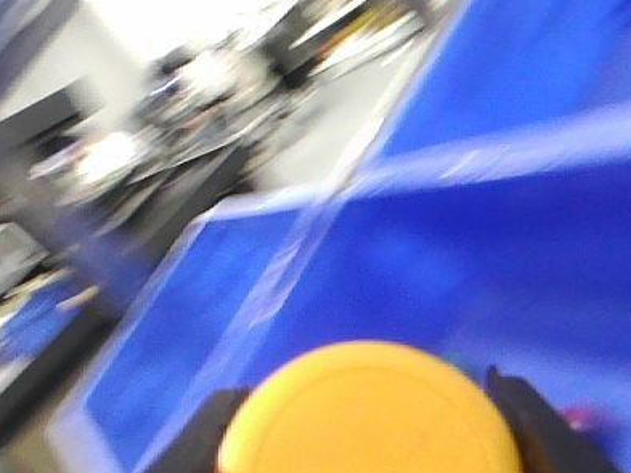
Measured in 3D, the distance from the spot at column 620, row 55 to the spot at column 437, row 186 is 14in.
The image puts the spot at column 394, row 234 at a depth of 27in.
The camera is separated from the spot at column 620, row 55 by 30in.
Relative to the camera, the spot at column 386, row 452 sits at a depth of 4in.
